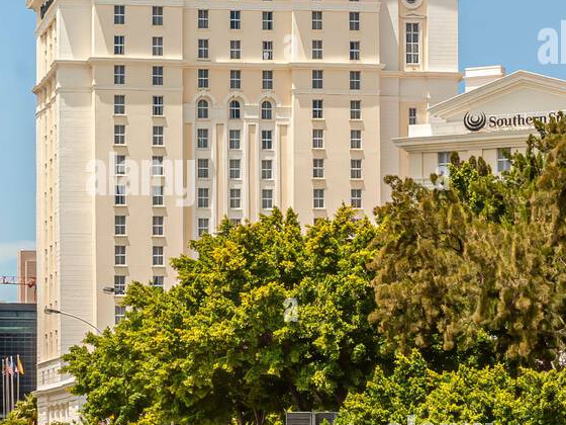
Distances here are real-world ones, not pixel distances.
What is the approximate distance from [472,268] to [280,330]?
7045 millimetres

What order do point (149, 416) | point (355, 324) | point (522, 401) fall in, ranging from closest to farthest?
1. point (522, 401)
2. point (355, 324)
3. point (149, 416)

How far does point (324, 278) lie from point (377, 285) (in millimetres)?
3511

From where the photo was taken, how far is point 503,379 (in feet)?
164

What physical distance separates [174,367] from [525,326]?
14.3 metres

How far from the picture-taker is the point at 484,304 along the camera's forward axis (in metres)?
53.5

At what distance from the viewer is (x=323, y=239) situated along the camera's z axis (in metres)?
59.8

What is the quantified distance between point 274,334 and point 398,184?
319 inches

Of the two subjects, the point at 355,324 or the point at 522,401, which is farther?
the point at 355,324

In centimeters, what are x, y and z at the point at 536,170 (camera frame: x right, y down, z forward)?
(911, -151, 6028)

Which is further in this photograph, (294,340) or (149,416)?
(149,416)

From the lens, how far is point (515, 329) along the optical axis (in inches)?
2090

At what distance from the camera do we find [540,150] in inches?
2329

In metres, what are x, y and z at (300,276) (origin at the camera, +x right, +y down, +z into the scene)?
(0.63, 2.31, 59.35)

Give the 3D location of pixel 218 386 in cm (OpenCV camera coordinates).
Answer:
(-233, 630, 5963)

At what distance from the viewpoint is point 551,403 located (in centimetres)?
4827

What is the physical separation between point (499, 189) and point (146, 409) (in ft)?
77.0

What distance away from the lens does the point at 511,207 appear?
205ft

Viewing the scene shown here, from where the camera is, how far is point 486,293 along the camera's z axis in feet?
176

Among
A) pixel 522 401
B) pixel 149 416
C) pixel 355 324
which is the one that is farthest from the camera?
pixel 149 416

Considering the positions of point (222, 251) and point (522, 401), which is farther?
point (222, 251)

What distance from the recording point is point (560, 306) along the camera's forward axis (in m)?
53.6

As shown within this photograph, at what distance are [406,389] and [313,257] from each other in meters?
9.58
